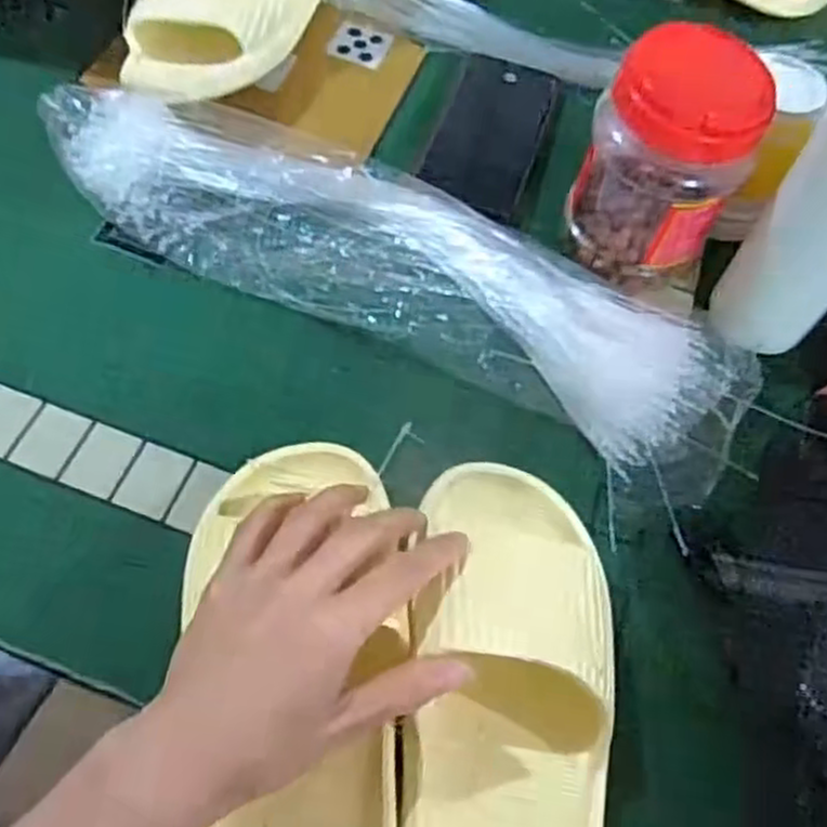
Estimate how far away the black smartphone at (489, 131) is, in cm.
58.4
